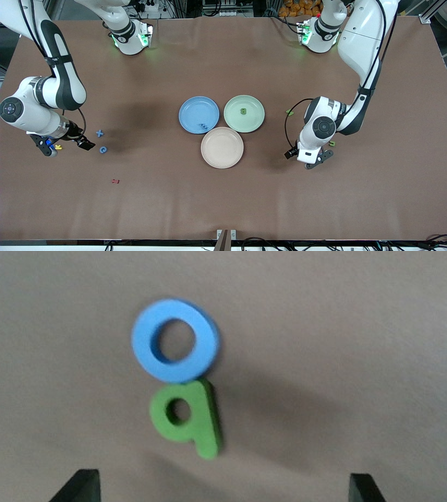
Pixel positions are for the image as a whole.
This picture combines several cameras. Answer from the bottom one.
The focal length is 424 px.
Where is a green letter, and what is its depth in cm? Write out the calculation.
Pixel: (189, 416)
Edge pixels: (156, 428), (217, 417)
Size in pixels = √((217 − 156)² + (428 − 417)²) = 62 px
True size ≈ 2.5 cm
Distance from the camera = focal length × true size ÷ size in pixels = 424 × 2.5 ÷ 62 = 17.1 cm
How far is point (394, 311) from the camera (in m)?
0.164
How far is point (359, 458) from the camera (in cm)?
17.4
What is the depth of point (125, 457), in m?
0.181
